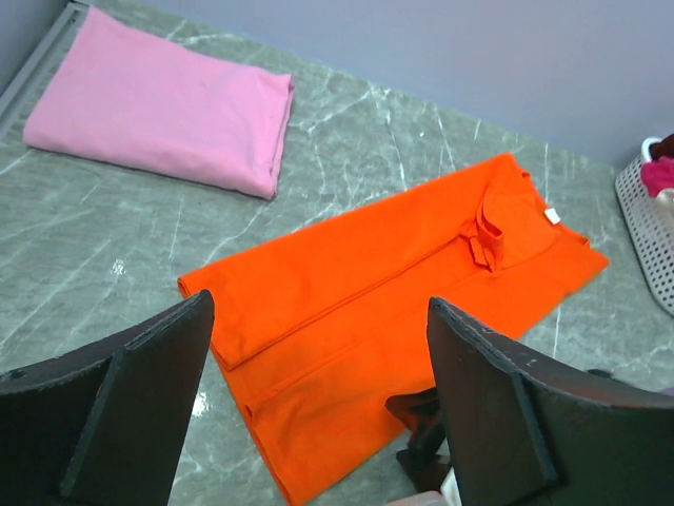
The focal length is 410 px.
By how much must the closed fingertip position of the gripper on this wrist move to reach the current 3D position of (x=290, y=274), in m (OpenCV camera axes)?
(-0.043, 0.003, 0.300)

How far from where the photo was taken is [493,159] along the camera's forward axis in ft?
2.202

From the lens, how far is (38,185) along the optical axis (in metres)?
0.411

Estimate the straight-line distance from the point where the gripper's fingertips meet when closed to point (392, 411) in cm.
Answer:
26.2

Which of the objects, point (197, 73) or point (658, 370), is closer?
point (197, 73)

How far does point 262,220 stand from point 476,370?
0.406m

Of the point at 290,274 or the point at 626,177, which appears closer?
the point at 290,274

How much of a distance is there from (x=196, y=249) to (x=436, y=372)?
0.352m

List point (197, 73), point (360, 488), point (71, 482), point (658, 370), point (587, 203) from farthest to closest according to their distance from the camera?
1. point (587, 203)
2. point (658, 370)
3. point (197, 73)
4. point (360, 488)
5. point (71, 482)

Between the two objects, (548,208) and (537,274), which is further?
(548,208)

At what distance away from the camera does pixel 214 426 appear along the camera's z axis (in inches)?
14.17

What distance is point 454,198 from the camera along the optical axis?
599 mm

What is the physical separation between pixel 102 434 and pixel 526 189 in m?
0.696

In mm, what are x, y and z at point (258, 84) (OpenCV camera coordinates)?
(-102, -226, 542)

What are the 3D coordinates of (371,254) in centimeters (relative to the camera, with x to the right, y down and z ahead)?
(4.3, -0.1, 50.0)

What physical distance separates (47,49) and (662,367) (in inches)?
36.81

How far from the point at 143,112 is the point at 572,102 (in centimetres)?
67.8

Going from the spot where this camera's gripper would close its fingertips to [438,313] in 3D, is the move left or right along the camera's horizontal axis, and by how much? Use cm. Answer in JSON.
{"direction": "right", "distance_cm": 3.9}

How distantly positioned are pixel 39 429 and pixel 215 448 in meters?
0.325

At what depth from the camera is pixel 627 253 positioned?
690 millimetres

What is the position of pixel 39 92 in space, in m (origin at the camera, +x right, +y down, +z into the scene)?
(-0.343, -0.189, 0.472)

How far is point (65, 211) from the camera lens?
40.8cm

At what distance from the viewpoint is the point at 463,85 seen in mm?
687

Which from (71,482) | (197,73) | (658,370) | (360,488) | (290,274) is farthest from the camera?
(658,370)

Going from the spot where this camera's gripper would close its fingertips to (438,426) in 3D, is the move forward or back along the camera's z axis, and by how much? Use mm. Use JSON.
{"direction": "forward", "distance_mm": 142}

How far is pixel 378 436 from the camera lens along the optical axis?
0.400m

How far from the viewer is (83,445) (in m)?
0.074
